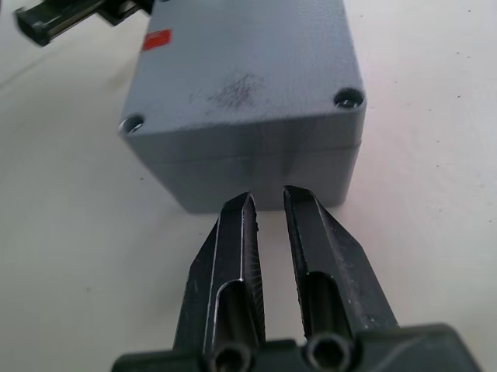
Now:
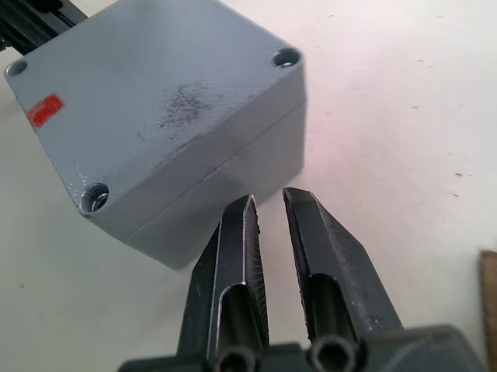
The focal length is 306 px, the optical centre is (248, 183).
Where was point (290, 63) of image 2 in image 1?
moved
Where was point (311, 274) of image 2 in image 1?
on the gripper
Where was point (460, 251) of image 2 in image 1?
out of view
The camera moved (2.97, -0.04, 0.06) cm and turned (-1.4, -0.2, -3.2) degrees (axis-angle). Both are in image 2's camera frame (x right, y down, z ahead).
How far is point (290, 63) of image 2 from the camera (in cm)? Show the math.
In image 1: it moved, so can't triangulate
Estimated depth ≈ 8.5 cm
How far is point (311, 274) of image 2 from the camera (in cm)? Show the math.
In image 1: it moves with the camera, so can't triangulate
Estimated depth ≈ 6.3 cm
